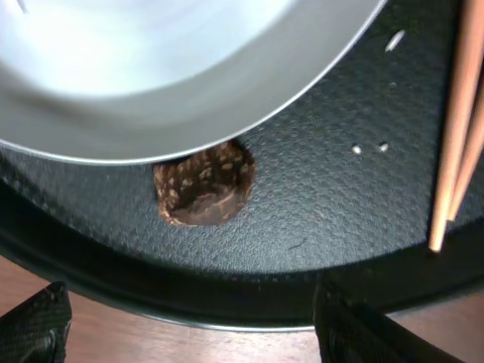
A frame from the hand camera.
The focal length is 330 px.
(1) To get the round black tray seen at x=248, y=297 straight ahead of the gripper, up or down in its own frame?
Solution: down
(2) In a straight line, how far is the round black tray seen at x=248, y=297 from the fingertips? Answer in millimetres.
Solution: 80
